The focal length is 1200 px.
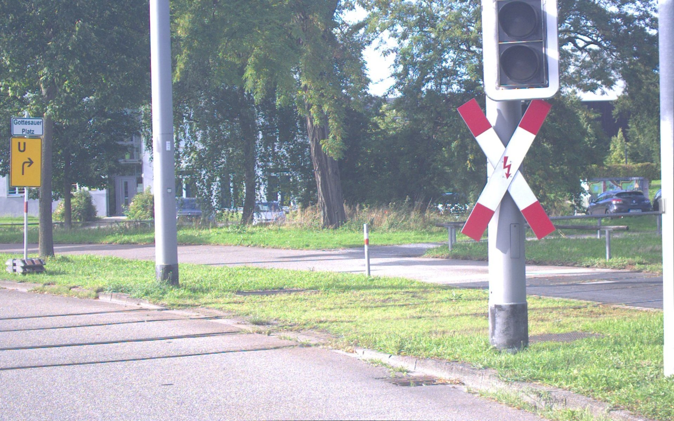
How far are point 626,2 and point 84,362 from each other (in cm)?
3055

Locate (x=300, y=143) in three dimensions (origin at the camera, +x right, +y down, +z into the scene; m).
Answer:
(-1.21, -2.20, 42.54)

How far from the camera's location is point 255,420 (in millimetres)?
8124

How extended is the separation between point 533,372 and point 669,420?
9.15ft

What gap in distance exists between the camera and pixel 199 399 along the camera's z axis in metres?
9.08

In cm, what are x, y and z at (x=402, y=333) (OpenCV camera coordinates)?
(71, 133, 1262)

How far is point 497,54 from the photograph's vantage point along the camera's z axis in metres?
36.9

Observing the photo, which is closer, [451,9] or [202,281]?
[202,281]

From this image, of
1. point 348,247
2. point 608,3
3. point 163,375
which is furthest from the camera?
point 608,3

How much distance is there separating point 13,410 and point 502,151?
4.62 metres

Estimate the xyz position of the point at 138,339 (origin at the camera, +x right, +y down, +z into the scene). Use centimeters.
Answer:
(-210, 142, 1287)

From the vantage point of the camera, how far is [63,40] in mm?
24535

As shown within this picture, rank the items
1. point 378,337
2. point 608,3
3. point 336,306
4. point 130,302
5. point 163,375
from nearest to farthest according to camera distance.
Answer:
point 163,375 → point 378,337 → point 336,306 → point 130,302 → point 608,3

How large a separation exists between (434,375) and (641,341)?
239cm

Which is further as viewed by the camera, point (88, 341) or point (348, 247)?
point (348, 247)

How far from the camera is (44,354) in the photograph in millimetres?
11663

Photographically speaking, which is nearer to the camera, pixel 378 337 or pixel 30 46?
pixel 378 337

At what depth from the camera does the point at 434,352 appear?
10.8 metres

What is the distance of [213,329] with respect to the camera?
13604 mm

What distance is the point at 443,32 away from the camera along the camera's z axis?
3685 centimetres

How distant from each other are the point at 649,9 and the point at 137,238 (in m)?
17.6

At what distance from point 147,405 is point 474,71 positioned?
33.0 metres

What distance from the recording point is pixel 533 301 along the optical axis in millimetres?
16323
